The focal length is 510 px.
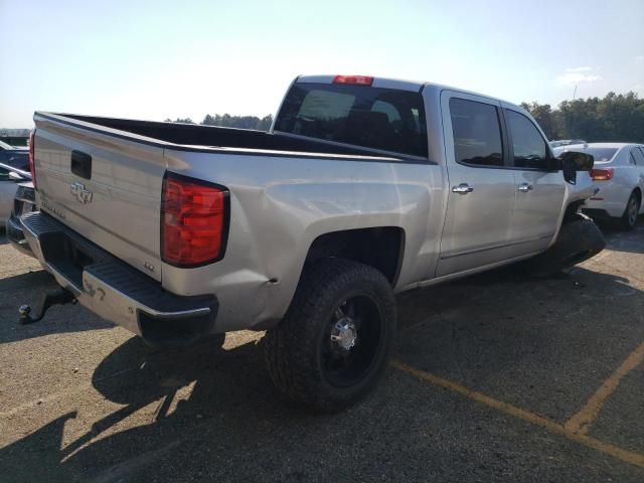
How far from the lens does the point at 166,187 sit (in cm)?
218

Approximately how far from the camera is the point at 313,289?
8.87ft

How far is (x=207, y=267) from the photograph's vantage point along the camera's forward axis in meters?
2.24

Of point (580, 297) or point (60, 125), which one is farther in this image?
point (580, 297)

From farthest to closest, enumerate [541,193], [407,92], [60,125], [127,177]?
[541,193] > [407,92] > [60,125] > [127,177]

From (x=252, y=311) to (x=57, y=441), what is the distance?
1227 millimetres

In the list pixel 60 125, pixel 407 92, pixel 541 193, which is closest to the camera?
pixel 60 125

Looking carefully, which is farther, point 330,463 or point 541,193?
point 541,193

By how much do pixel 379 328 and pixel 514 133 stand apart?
8.23ft

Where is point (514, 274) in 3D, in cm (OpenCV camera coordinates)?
(232, 39, 614)

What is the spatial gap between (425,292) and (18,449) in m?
3.91

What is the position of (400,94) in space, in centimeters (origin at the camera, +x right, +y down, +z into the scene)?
(58, -109, 376)

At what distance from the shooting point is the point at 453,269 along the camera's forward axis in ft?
13.0

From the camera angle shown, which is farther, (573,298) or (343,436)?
(573,298)

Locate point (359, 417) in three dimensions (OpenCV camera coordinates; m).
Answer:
(0.22, 1.01, 2.93)

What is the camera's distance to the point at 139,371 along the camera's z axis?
3.38 m

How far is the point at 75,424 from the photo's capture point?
276 centimetres

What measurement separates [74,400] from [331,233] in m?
1.80

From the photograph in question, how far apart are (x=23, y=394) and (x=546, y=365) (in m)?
3.45

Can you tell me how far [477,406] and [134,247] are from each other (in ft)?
7.15

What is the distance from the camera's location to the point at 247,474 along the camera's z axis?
2.40m

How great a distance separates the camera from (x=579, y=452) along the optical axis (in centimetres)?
266

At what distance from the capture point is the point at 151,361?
3.53 m
